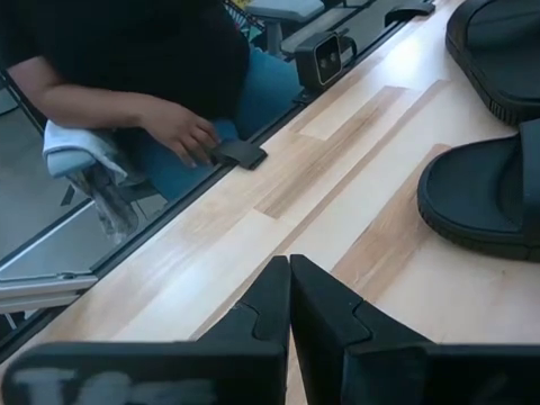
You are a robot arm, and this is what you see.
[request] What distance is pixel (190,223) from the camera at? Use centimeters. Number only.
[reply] 30.3
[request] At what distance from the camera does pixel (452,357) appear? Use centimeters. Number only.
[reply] 3.6
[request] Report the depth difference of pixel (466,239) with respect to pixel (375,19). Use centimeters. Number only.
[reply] -33.3
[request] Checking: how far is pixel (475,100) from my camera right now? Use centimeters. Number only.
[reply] 33.8
